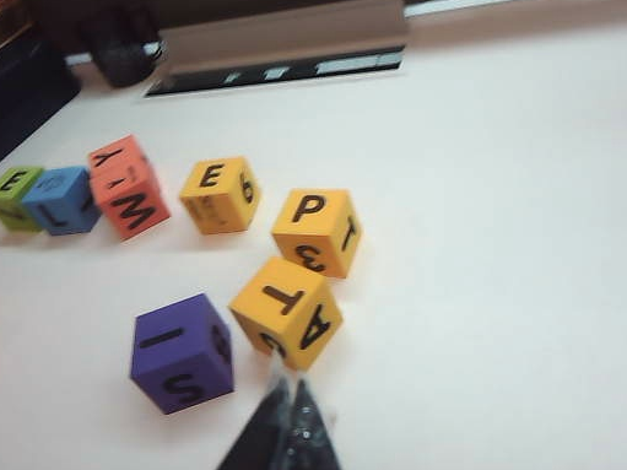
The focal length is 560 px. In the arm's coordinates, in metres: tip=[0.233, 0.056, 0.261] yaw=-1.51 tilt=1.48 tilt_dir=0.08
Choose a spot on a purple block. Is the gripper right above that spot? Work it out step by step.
Purple block: pixel (182, 356)
Spot straight below the gripper: below the picture
Error right in the picture ≈ -0.153 m
Error up in the picture ≈ 0.161 m
Picture right, in the arm's axes = (cos(yaw), sin(yaw)) = (cos(-1.51), sin(-1.51)) = (0.061, -0.998)
Picture up, in the arm's axes = (-sin(yaw), cos(yaw)) = (0.998, 0.061)
Move = error right × picture right + error up × picture up = -0.153 × (0.061, -0.998) + 0.161 × (0.998, 0.061) = (0.151, 0.163) m
New position = tip + move = (0.233, 0.056) + (0.151, 0.163) = (0.384, 0.219) m
Distance to move = √(0.151² + 0.163²) = 0.222 m
Lined up (within 0.02 m)? 0.222 ≥ 0.02, so no
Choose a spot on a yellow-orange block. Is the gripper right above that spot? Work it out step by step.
Yellow-orange block: pixel (220, 193)
Spot straight below the gripper: below the picture
Error right in the picture ≈ -0.158 m
Error up in the picture ≈ 0.321 m
Picture right, in the arm's axes = (cos(yaw), sin(yaw)) = (cos(-1.51), sin(-1.51)) = (0.061, -0.998)
Picture up, in the arm's axes = (-sin(yaw), cos(yaw)) = (0.998, 0.061)
Move = error right × picture right + error up × picture up = -0.158 × (0.061, -0.998) + 0.321 × (0.998, 0.061) = (0.311, 0.177) m
New position = tip + move = (0.233, 0.056) + (0.311, 0.177) = (0.544, 0.233) m
Distance to move = √(0.311² + 0.177²) = 0.358 m
Lined up (within 0.02 m)? 0.358 ≥ 0.02, so no
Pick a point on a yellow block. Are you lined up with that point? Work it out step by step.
Yellow block: pixel (288, 313)
Spot straight below the gripper: below the picture
Error right in the picture ≈ -0.083 m
Error up in the picture ≈ 0.181 m
Picture right, in the arm's axes = (cos(yaw), sin(yaw)) = (cos(-1.51), sin(-1.51)) = (0.061, -0.998)
Picture up, in the arm's axes = (-sin(yaw), cos(yaw)) = (0.998, 0.061)
Move = error right × picture right + error up × picture up = -0.083 × (0.061, -0.998) + 0.181 × (0.998, 0.061) = (0.176, 0.094) m
New position = tip + move = (0.233, 0.056) + (0.176, 0.094) = (0.409, 0.150) m
Distance to move = √(0.176² + 0.094²) = 0.200 m
Lined up (within 0.02 m)? 0.200 ≥ 0.02, so no
